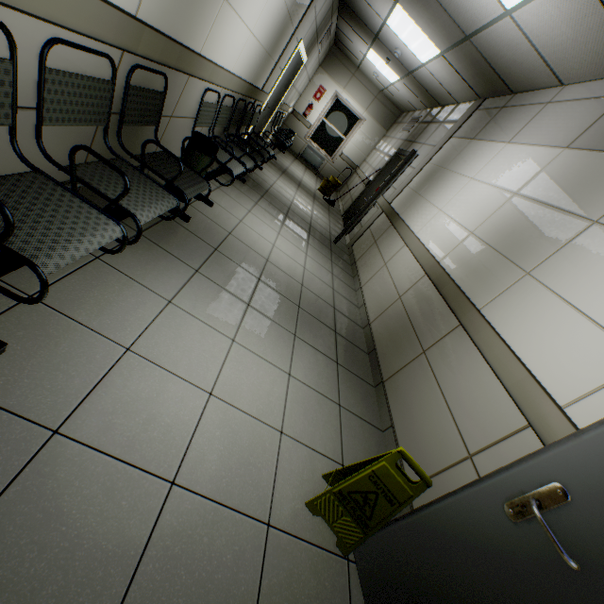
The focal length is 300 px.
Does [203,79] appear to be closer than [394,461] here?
No

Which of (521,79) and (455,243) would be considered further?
(521,79)

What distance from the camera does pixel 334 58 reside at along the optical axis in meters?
9.57

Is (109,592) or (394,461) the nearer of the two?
(109,592)

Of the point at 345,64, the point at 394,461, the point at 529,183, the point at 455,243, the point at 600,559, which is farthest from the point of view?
the point at 345,64

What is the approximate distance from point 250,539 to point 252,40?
14.8 ft

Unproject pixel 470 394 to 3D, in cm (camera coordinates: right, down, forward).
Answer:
(117, 64, 210)

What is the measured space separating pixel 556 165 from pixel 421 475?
2946 millimetres

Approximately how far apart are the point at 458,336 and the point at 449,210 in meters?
2.01

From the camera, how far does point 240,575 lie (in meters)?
1.22

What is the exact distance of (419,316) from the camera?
307 centimetres

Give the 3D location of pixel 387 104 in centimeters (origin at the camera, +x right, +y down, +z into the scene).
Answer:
(285, -660, 1009)

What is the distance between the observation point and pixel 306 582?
1.36 meters

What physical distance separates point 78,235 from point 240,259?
5.93 ft

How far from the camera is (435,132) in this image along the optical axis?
6.04m

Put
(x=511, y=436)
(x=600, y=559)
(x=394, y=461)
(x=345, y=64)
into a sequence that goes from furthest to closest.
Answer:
(x=345, y=64) → (x=511, y=436) → (x=394, y=461) → (x=600, y=559)

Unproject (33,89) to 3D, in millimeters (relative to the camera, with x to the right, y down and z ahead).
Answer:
(-1255, -994, 1411)

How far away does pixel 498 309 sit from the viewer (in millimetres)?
2316

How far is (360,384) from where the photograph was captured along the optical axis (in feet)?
9.37

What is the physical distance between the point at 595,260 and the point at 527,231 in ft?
2.28

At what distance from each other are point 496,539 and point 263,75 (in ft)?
18.9

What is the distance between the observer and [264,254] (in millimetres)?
3518

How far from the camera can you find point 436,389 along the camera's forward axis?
237cm
